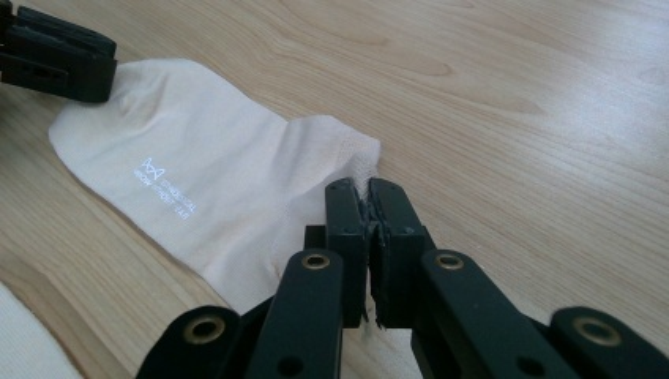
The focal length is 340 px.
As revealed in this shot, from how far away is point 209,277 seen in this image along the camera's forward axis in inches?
5.22

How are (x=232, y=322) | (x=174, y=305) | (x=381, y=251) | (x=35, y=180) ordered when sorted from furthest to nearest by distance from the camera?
1. (x=35, y=180)
2. (x=174, y=305)
3. (x=381, y=251)
4. (x=232, y=322)

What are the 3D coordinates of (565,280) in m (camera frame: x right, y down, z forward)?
(0.087, 0.034, 0.128)

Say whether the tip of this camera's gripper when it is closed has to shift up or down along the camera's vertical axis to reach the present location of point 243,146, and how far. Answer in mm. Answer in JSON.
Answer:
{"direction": "up", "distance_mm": 27}

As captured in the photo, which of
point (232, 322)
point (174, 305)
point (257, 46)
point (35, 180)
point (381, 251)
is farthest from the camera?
point (257, 46)

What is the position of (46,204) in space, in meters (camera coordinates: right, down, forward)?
(-0.129, 0.007, 0.153)

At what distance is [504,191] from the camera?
148mm

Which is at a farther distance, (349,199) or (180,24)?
(180,24)

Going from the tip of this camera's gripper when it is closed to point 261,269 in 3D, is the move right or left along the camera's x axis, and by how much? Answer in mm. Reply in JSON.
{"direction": "left", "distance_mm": 34}

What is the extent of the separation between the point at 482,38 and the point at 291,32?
0.374ft

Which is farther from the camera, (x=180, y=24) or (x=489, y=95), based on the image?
(x=180, y=24)

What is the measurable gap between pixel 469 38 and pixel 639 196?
0.119 metres

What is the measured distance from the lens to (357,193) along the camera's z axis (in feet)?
0.340

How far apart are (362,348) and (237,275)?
5.0 centimetres

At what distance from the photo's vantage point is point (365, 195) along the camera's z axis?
10.9 centimetres

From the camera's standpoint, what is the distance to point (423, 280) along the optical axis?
2.78 inches

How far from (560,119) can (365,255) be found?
0.478ft

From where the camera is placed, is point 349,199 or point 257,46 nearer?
point 349,199

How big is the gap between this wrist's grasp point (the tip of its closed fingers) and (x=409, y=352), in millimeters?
53

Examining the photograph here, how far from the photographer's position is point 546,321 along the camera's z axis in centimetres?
12.0

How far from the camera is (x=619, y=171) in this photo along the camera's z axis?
0.496 feet

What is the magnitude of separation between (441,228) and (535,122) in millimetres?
78

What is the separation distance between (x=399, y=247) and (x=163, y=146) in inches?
5.38

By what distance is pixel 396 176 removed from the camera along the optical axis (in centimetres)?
15.4

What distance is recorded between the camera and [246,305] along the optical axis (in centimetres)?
10.8

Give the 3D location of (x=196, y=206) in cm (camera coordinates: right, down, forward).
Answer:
(-6.0, 0.7, 14.8)

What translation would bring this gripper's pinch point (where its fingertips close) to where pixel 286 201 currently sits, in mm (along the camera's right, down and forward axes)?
(-27, -2, 22)
